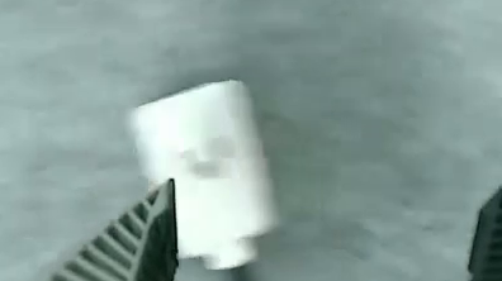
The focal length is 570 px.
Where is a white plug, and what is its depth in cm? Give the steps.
Pixel: (198, 141)
Edges: (185, 91), (230, 267)
Size in the image = sqrt((230 - 185)**2 + (267 - 91)**2) = 182 px
Physical size ~ 5.7 cm
Distance = focal length * physical size / size in the image = 570 * 5.7 / 182 = 17.9 cm
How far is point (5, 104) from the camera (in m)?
0.187
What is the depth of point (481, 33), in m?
0.209
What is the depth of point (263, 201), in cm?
18.1
